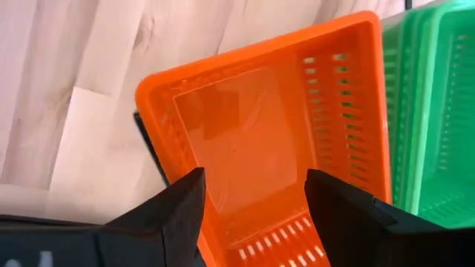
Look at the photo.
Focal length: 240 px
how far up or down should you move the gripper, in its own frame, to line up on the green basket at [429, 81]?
Up by 3.9 cm.

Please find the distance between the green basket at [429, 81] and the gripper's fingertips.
Roughly 10.1 cm.

